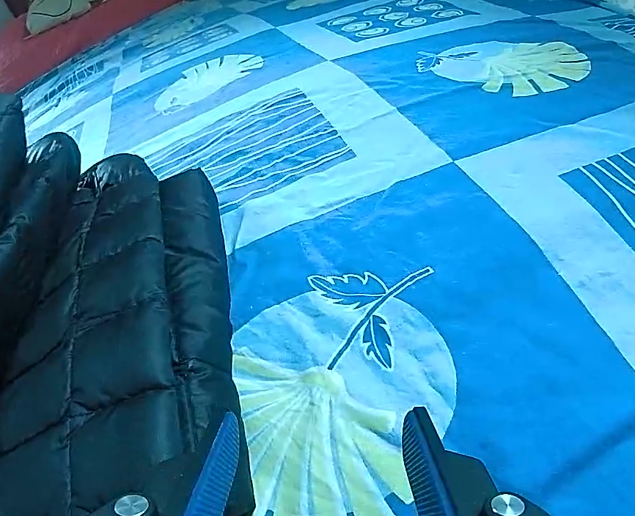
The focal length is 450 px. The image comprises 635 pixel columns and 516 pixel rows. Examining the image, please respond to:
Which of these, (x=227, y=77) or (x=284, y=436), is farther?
(x=227, y=77)

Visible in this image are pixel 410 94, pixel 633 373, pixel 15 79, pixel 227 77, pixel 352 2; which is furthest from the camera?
pixel 15 79

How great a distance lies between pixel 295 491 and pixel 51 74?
1304mm

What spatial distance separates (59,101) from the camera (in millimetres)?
711

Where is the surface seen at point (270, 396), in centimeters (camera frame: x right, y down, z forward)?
(-2.0, 5.7, 18.0)

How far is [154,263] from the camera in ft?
0.575

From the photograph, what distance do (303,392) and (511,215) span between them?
0.133 metres

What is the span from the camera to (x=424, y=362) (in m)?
0.172

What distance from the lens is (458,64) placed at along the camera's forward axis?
1.138 ft

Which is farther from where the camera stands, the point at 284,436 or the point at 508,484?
the point at 284,436

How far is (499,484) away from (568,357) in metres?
0.059

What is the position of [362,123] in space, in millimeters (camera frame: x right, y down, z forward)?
(31, -95, 308)

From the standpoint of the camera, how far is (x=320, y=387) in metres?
0.177

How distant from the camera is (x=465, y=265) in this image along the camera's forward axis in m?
0.199

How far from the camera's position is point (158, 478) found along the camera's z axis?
0.080m

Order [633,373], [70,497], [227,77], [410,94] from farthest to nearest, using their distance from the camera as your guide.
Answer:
[227,77] → [410,94] → [633,373] → [70,497]

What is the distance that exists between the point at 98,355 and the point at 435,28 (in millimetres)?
453

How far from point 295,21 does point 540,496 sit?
24.81 inches

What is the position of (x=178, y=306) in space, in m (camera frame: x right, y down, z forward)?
(-0.053, 0.018, 0.166)

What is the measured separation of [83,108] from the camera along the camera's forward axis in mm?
592

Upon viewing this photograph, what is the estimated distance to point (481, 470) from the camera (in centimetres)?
8.2

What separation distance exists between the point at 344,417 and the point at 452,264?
86 mm

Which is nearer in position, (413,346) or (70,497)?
(70,497)
